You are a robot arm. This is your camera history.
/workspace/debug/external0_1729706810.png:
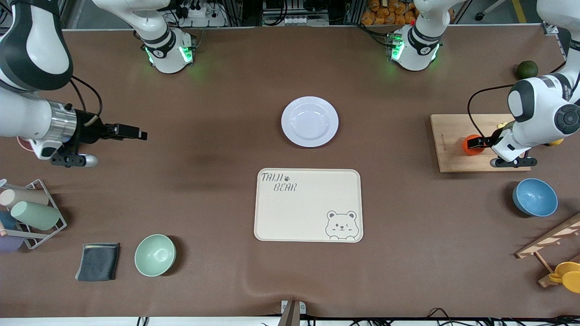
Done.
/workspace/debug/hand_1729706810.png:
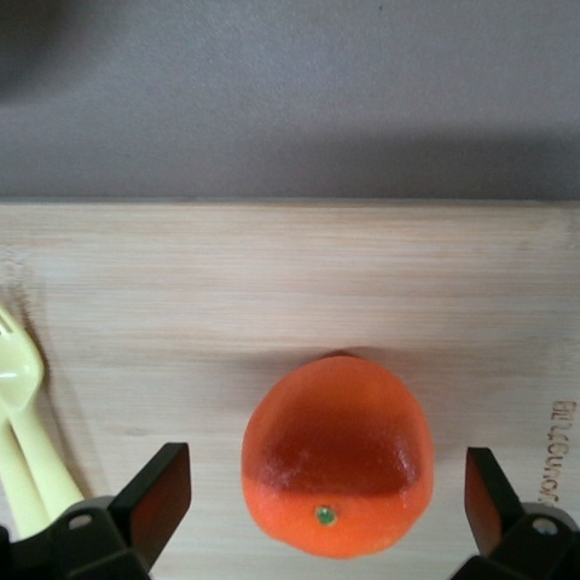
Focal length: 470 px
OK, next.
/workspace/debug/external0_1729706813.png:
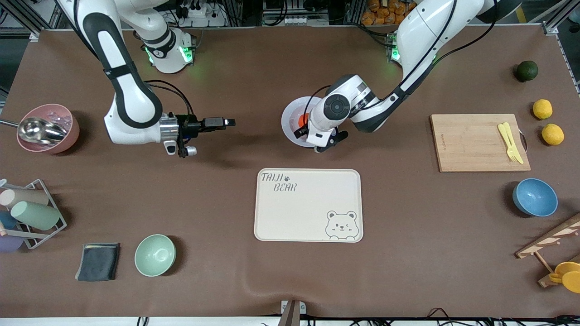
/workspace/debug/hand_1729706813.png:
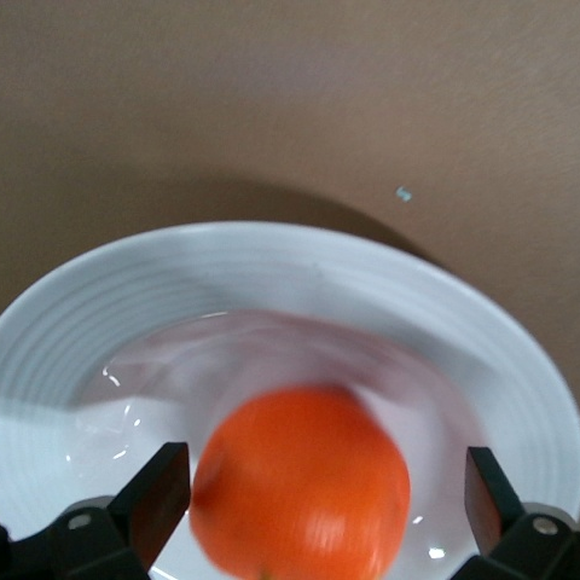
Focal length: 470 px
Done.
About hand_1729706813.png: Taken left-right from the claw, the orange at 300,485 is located 0.7 centimeters to the left.
